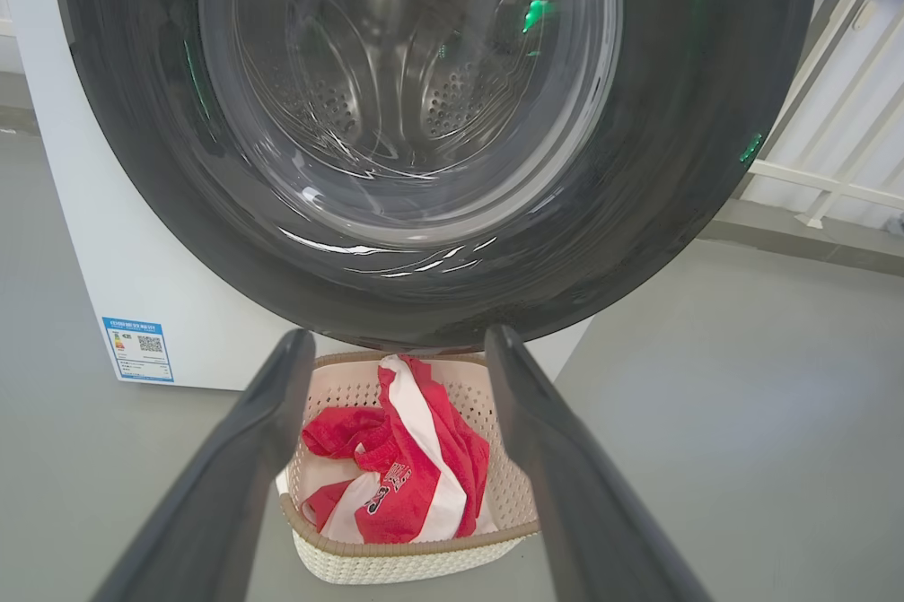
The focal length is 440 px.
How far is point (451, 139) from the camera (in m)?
0.436
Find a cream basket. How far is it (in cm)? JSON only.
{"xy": [408, 552], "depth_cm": 37.0}
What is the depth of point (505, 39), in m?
0.380
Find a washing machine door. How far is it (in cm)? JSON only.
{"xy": [120, 136], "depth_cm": 35.1}
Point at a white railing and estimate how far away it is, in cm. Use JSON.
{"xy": [856, 91], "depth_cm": 124.6}
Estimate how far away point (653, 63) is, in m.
0.316
